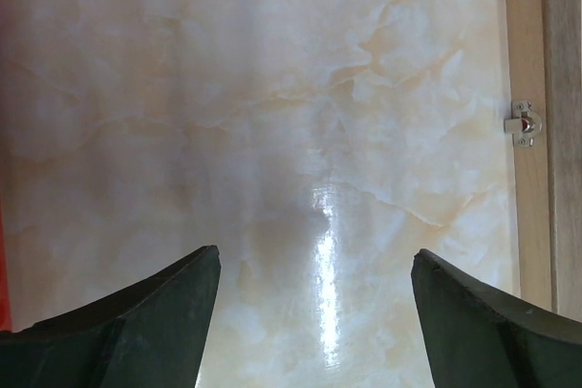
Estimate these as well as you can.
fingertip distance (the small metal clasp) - 0.15 m
